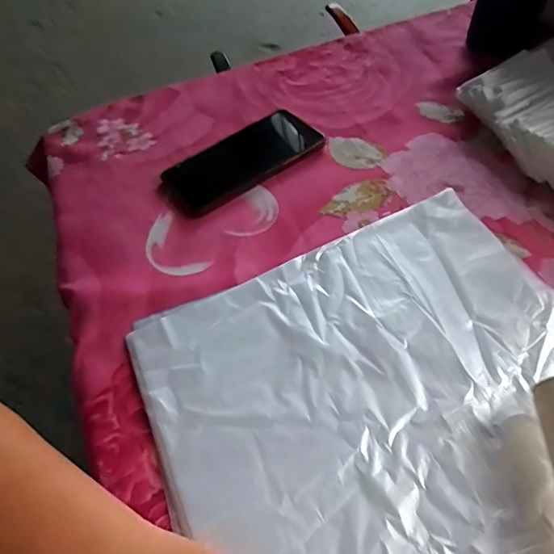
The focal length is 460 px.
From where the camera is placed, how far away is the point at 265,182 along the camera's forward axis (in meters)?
0.45

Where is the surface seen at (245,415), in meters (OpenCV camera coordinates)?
(-0.022, 0.096, 0.316)

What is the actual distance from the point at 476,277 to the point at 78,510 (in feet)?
1.03

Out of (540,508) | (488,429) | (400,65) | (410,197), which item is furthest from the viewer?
(400,65)

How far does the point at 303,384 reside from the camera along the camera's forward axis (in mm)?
325

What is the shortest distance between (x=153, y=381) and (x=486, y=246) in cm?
28.9

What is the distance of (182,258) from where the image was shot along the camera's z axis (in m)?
0.41

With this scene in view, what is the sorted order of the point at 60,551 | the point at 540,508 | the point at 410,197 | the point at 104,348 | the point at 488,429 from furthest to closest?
the point at 410,197 > the point at 104,348 > the point at 488,429 > the point at 540,508 > the point at 60,551

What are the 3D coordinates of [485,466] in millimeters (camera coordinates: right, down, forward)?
(130, 118, 284)

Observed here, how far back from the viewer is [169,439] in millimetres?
311

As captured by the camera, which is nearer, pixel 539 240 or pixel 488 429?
pixel 488 429

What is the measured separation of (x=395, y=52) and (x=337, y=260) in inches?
13.04

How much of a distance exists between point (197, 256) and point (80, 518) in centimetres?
22.3

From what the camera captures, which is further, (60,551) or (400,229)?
(400,229)

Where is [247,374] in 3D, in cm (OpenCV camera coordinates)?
(-2.1, 7.1, 33.2)

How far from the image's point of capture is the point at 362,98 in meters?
0.52

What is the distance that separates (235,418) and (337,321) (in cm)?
10.5

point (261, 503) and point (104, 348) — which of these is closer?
point (261, 503)

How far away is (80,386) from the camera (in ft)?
1.15

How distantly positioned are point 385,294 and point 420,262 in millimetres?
43

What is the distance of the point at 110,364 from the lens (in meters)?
0.36

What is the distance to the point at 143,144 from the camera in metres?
0.51

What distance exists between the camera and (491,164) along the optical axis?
441 mm
